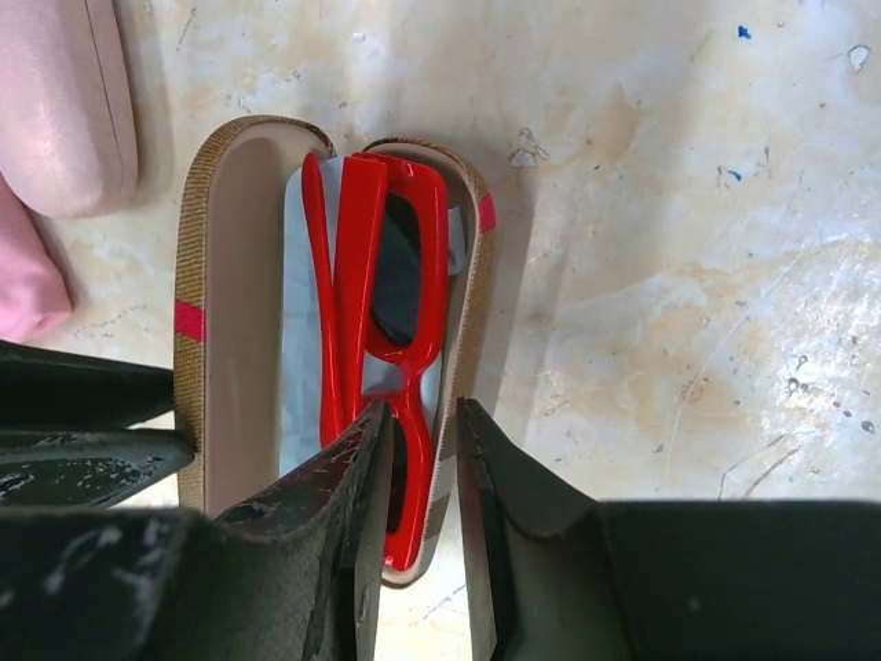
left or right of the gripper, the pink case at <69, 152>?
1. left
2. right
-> 1
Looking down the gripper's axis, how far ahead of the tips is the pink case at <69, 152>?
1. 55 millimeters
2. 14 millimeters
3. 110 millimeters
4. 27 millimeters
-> 3
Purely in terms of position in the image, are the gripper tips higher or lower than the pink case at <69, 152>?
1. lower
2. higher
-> 1
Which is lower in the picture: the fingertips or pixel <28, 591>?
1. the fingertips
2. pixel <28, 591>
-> 2
